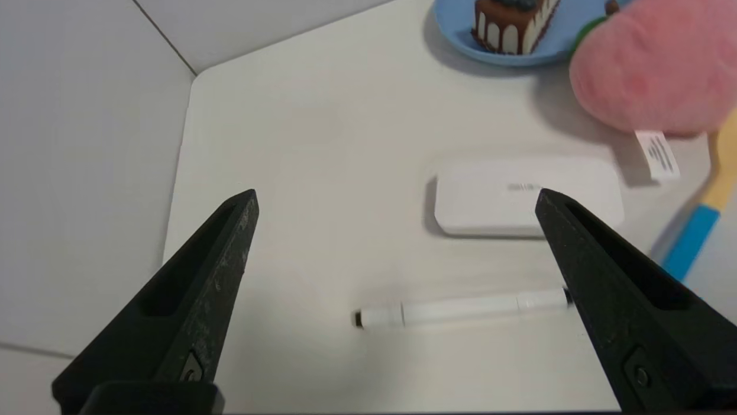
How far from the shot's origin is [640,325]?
0.249ft

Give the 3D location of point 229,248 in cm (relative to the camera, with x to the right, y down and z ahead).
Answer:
(-3.5, 1.0, 9.5)

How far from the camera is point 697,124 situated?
26.9 cm

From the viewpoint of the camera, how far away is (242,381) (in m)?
0.292

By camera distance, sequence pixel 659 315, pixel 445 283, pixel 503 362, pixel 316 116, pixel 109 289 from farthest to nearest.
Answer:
pixel 316 116 → pixel 109 289 → pixel 445 283 → pixel 503 362 → pixel 659 315

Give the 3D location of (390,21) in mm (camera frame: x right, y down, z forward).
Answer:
(27, -230, 470)

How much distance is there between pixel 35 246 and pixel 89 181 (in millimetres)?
75

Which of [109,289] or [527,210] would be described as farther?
[109,289]

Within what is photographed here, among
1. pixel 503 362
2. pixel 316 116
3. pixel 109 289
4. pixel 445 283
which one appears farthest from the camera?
pixel 316 116

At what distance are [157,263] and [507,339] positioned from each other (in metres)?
0.329

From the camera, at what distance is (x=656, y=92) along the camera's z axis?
0.259 metres

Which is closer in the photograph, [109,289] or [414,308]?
[414,308]

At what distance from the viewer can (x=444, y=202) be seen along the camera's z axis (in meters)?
0.293

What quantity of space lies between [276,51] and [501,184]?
0.368 meters

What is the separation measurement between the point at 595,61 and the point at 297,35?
1.227 feet

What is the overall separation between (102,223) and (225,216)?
0.292 meters

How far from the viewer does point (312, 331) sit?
0.297 meters

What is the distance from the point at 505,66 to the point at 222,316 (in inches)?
14.72

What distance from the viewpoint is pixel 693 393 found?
0.064 meters

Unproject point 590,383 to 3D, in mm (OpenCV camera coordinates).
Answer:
(135, 107, 230)

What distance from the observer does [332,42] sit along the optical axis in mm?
481

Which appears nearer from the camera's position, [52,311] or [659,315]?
[659,315]

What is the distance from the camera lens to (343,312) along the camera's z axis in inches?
11.70
